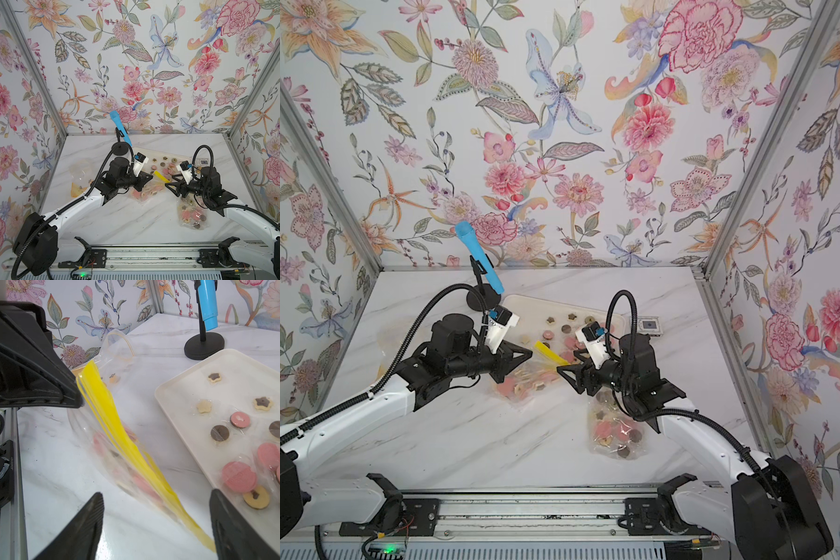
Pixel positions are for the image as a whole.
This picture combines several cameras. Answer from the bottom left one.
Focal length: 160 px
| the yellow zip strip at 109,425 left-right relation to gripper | left |
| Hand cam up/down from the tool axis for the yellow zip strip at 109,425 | up |
